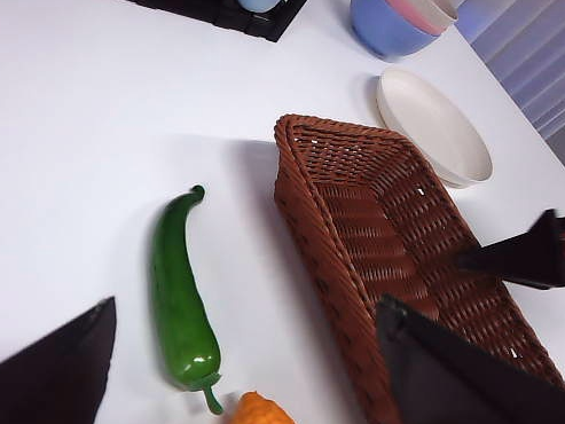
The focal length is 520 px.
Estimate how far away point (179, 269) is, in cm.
33.0
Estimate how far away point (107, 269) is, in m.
0.34
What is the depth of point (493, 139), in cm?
87.3
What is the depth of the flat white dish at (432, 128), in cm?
68.4
